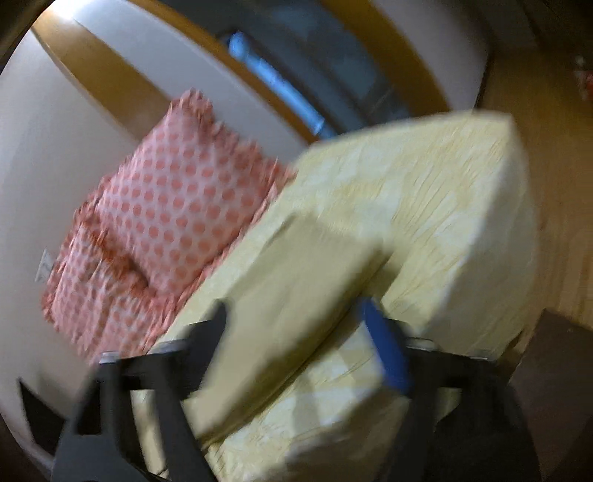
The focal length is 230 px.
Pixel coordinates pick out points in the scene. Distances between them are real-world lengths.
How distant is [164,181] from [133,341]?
0.436 metres

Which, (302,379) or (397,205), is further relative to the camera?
(397,205)

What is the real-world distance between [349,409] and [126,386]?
10.7 centimetres

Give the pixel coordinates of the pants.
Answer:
(297, 282)

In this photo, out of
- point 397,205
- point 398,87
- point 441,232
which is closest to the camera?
point 441,232

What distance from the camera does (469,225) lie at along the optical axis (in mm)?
114

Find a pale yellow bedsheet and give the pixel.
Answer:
(445,223)

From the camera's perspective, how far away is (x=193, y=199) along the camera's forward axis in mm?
445

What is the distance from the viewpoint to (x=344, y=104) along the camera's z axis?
1109 millimetres

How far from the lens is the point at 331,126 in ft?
3.813

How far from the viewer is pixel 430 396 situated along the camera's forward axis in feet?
0.156

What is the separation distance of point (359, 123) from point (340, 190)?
113.3 centimetres

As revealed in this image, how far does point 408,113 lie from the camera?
4.042 feet

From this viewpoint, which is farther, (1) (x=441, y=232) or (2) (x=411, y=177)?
(2) (x=411, y=177)

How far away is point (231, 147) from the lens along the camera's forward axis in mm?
501

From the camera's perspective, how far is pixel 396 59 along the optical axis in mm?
935

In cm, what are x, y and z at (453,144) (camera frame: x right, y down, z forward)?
(15.5, -9.7, 17.1)

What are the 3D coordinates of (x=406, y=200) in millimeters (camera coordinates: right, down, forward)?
(93, -36, 177)

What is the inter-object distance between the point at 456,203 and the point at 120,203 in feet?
2.068
